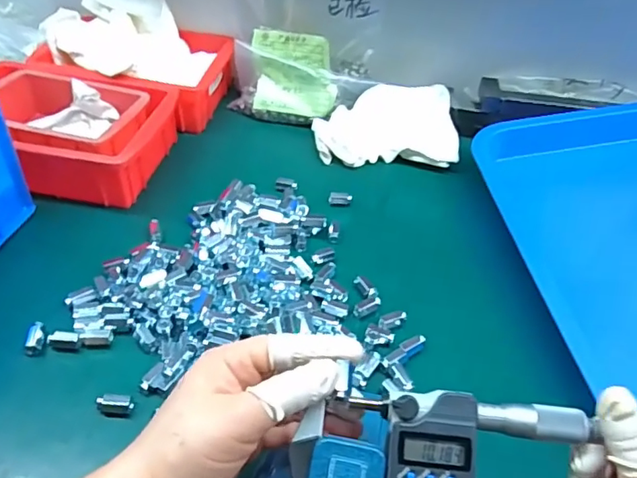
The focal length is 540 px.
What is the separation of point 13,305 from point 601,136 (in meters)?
0.580

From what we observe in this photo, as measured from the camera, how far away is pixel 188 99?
0.562 metres

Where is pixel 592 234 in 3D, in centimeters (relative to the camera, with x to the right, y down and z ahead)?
(27.6, -0.4, 53.6)

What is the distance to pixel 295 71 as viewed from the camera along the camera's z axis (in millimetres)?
603

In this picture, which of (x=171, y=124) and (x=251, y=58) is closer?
(x=171, y=124)

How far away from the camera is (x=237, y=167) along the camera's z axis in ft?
1.876

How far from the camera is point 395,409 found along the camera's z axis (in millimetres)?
269

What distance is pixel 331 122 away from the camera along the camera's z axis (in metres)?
0.589

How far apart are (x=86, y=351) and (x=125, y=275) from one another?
0.222 ft

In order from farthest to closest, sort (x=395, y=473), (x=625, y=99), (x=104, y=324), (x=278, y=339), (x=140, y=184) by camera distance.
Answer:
(x=625, y=99) → (x=140, y=184) → (x=104, y=324) → (x=278, y=339) → (x=395, y=473)

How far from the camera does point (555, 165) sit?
0.568 m

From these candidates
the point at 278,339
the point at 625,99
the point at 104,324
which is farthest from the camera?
the point at 625,99

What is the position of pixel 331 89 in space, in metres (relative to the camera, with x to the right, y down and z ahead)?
(0.015, -0.169, 0.606)

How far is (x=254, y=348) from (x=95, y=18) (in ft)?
1.683

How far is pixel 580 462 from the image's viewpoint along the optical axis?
0.271 m

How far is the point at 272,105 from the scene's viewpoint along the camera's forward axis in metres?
0.617

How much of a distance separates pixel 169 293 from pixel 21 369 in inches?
4.38

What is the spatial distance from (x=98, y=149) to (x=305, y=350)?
0.313 meters

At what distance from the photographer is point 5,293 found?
0.416 meters

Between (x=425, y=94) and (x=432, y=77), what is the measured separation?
0.174 feet

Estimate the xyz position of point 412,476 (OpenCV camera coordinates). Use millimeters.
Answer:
(45, 113, 254)

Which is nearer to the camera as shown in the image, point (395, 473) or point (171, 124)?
point (395, 473)
